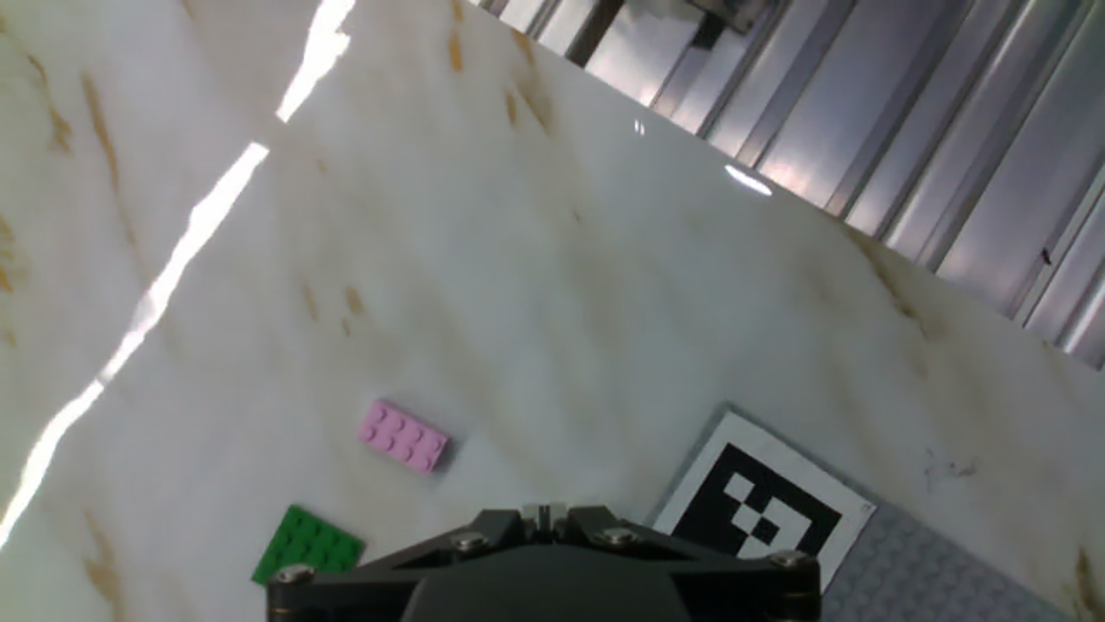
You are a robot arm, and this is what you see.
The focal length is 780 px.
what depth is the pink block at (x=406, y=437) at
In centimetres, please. 29.4 centimetres.
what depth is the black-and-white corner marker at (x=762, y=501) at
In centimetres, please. 29.6 centimetres.
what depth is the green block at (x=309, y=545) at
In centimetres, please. 29.9 centimetres.
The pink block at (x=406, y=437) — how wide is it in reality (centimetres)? 1.7 centimetres.
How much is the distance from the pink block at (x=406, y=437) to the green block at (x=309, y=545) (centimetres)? 5.6 centimetres.
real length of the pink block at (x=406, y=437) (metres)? 0.031 metres.
